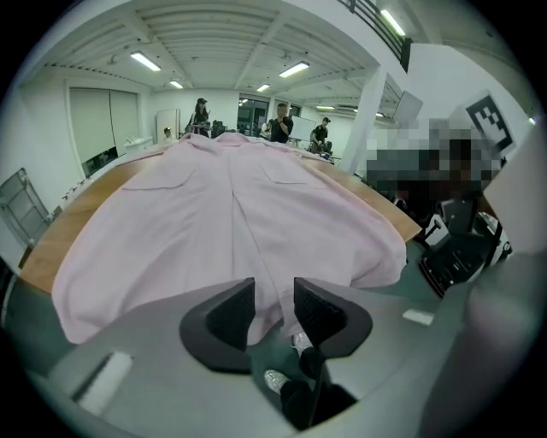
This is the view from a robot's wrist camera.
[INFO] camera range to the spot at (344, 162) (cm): 201.2
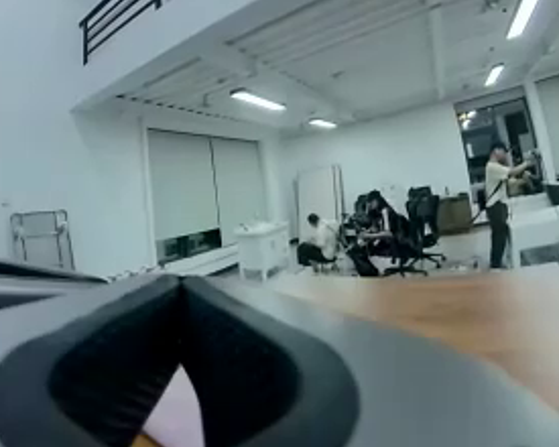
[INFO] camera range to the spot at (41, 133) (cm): 270.3
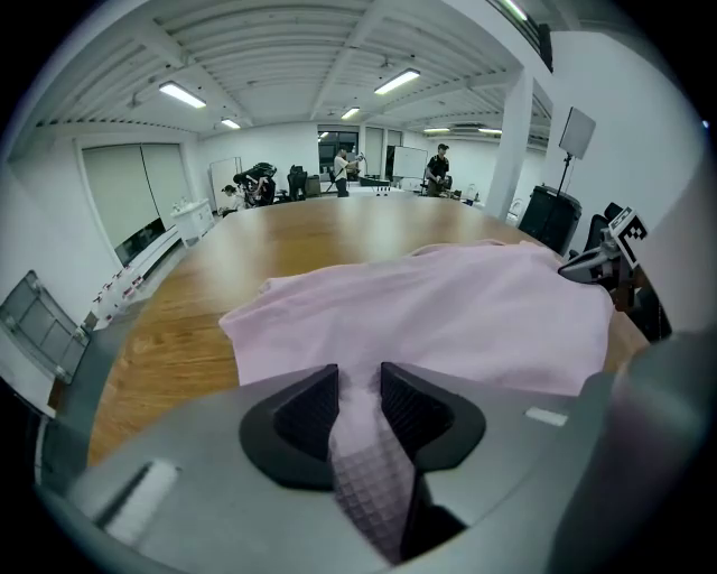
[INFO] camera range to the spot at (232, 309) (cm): 16.9
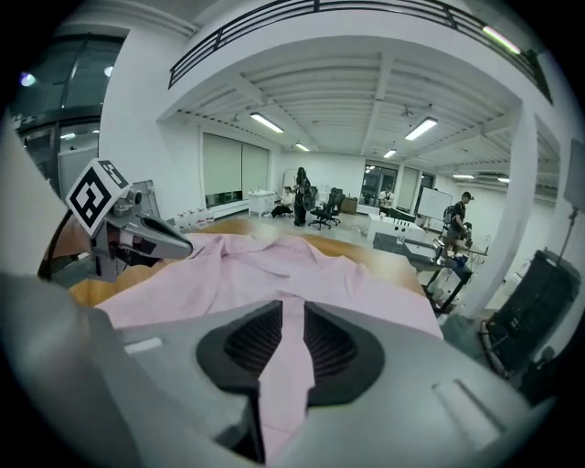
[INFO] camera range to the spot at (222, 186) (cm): 404.5
